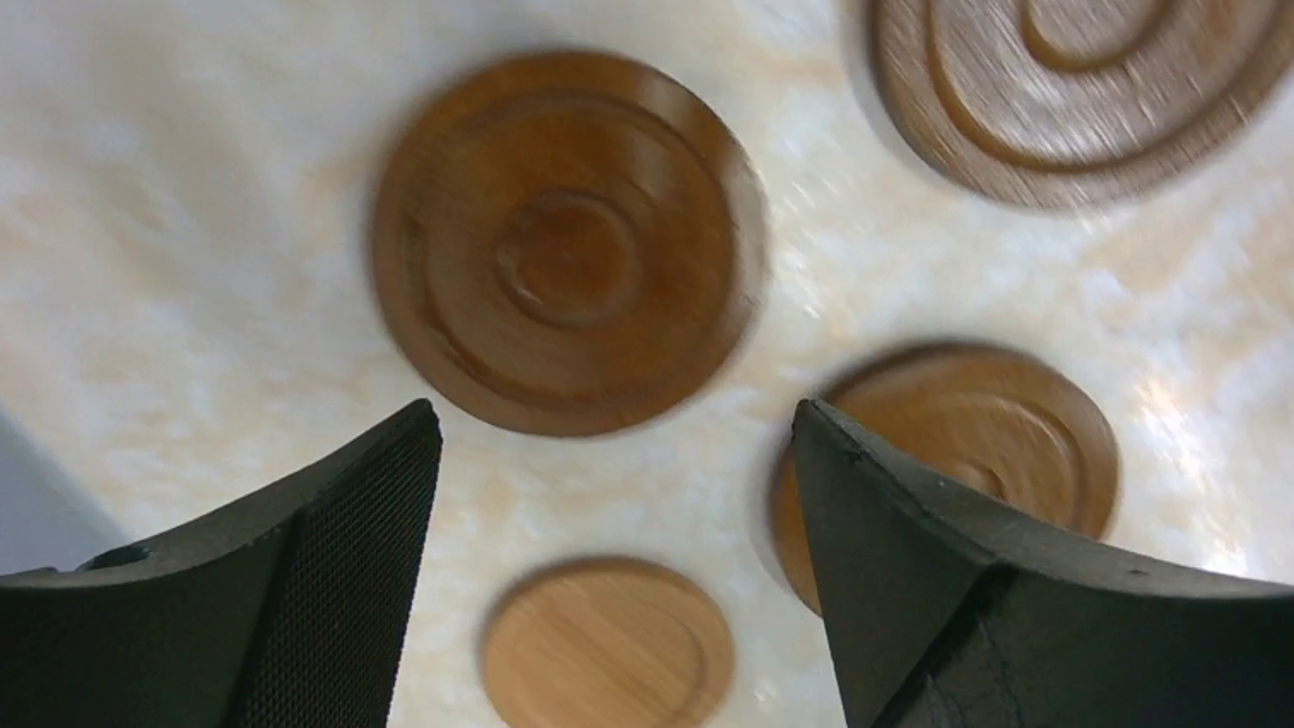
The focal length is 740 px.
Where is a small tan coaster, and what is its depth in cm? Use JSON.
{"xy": [605, 650], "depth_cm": 25.7}
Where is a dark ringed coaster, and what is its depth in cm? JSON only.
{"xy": [568, 240], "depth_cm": 20.3}
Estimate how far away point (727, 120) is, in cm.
19.7
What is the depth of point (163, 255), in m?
0.21
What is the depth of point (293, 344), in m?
0.22
